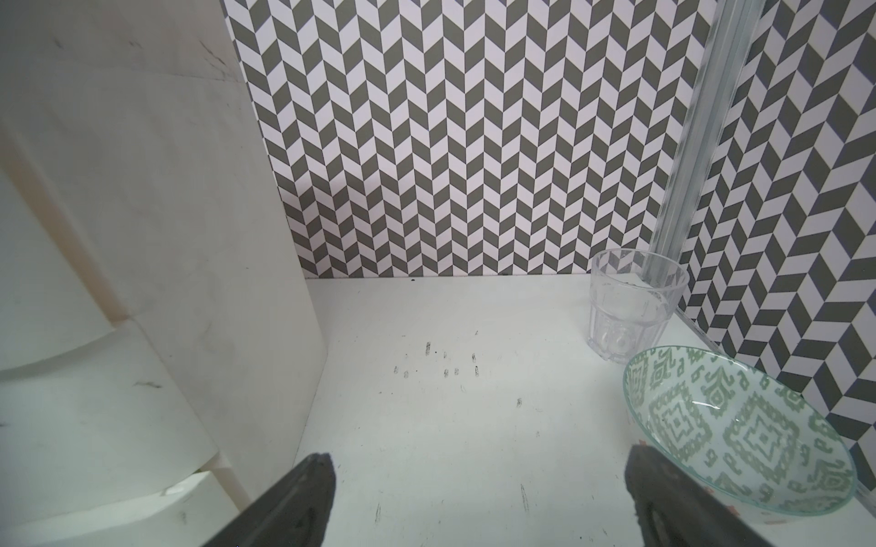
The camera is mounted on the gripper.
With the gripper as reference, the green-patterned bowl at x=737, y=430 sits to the right.
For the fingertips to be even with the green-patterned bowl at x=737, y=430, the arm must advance 93 millimeters.
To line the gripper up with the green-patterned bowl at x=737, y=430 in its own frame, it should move 201 millimeters right and 100 millimeters down.
